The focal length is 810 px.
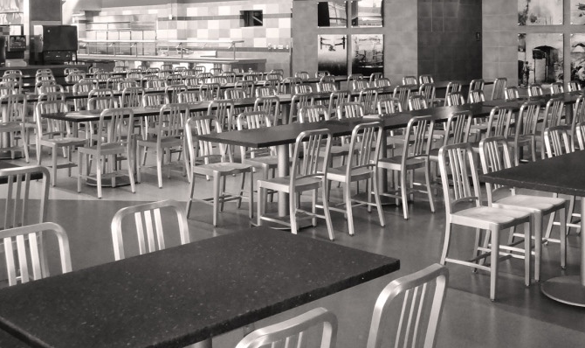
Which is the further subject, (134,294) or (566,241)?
(566,241)

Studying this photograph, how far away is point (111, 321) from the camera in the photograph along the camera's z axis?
218cm

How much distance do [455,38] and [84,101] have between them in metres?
8.22

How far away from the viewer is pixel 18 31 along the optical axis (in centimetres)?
2427

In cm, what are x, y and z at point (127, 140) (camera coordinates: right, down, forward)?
(-162, -34, 813)

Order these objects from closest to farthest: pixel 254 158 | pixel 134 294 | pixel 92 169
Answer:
pixel 134 294 < pixel 254 158 < pixel 92 169

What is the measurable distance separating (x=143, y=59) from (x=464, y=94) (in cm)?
1185

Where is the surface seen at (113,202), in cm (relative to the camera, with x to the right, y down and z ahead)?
(-156, 24, 724)

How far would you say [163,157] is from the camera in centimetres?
972

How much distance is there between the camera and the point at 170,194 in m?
7.60

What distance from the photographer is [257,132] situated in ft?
21.1

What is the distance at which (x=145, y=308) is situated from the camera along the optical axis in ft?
7.48

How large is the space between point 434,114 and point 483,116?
1545mm

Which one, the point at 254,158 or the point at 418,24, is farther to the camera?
the point at 418,24

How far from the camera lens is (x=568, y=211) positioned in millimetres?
5507

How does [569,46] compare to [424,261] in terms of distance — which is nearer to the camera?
[424,261]

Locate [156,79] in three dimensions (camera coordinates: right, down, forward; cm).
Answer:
(-229, -161, 1393)

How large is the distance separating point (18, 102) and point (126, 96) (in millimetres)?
1684

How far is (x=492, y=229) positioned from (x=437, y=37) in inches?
448

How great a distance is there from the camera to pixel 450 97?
979 cm

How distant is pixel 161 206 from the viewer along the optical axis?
10.3ft

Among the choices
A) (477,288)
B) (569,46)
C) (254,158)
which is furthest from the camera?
(569,46)

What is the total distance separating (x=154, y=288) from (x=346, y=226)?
12.9 ft
